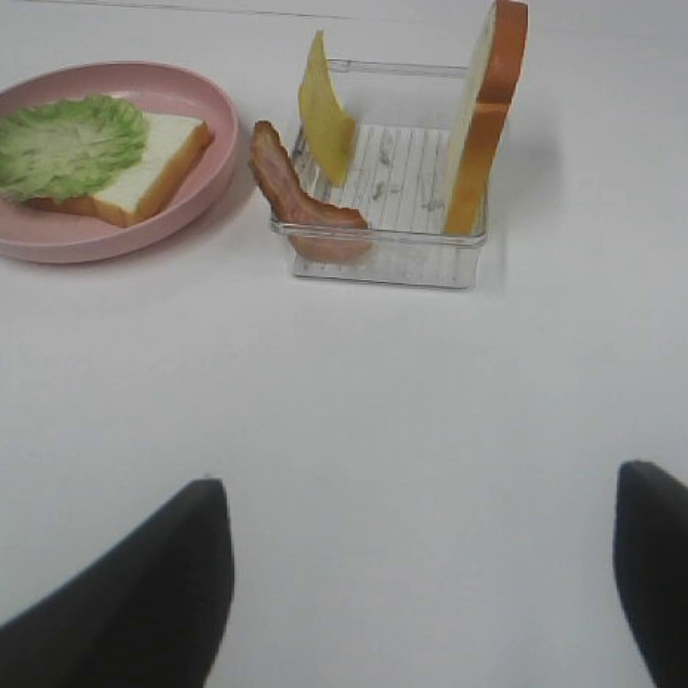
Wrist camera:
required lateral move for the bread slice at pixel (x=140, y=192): left
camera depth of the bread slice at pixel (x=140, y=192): 19.4 inches
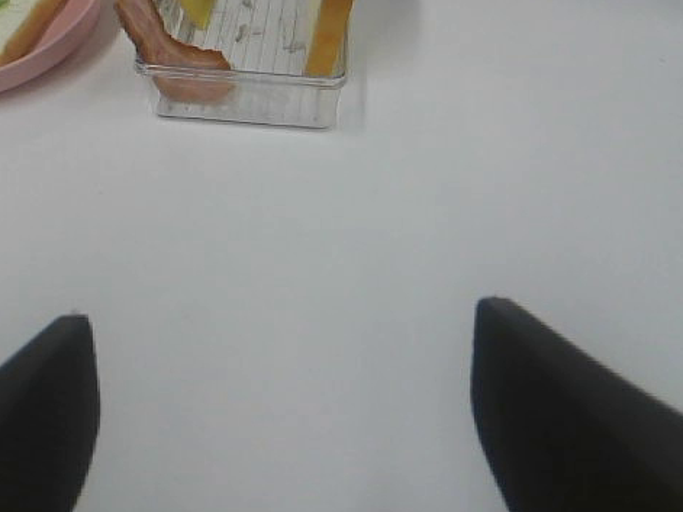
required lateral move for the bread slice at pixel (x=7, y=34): left
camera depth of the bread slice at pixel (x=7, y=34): 19.4 inches
